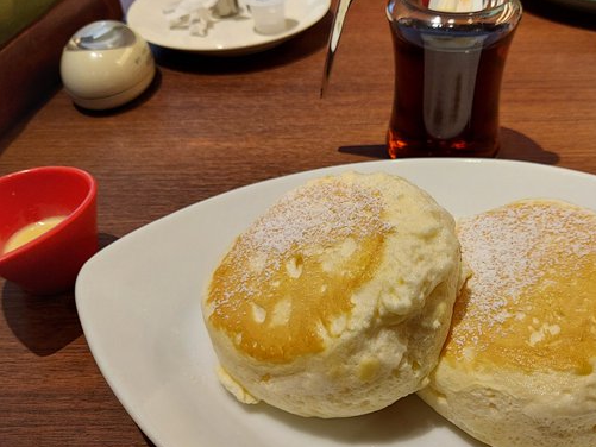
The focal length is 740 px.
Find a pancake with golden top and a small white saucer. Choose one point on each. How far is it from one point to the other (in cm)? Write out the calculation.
Pancake with golden top: at (554, 331), depth ≈ 28.7 cm
Small white saucer: at (229, 27), depth ≈ 57.0 cm
Gap across the image ≈ 26.9 cm
Depth gap = 57.0 - 28.7 = 28.3 cm
Straight-line distance = √(gap across the image² + depth gap²) = √(26.9² + 28.3²) = 39.0 cm
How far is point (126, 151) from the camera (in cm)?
47.4
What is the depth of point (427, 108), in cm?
41.2
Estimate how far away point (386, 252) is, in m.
0.295
